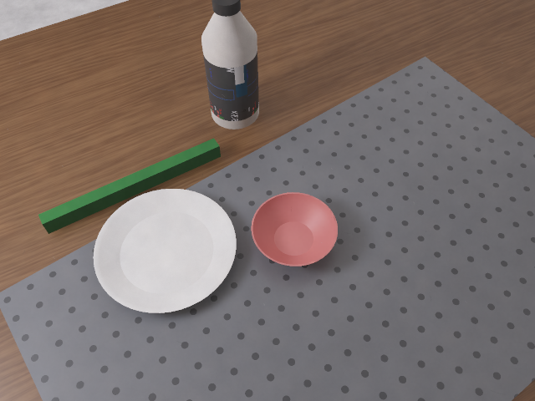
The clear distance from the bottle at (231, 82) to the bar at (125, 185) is 36 mm.
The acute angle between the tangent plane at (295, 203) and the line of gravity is 44 degrees.
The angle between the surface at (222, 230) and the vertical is 66 degrees.
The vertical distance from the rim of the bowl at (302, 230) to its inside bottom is 22 mm.
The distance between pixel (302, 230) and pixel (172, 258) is 144 mm.
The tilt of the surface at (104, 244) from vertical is 66 degrees.
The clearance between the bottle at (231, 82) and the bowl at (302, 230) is 131 mm.
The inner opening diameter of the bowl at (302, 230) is 88 mm.
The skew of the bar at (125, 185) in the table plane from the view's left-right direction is 30 degrees.
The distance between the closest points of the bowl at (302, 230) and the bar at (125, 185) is 102 mm.
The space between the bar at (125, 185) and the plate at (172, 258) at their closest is 15 mm.
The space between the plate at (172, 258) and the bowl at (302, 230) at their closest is 20 mm.
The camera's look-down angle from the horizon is 56 degrees.
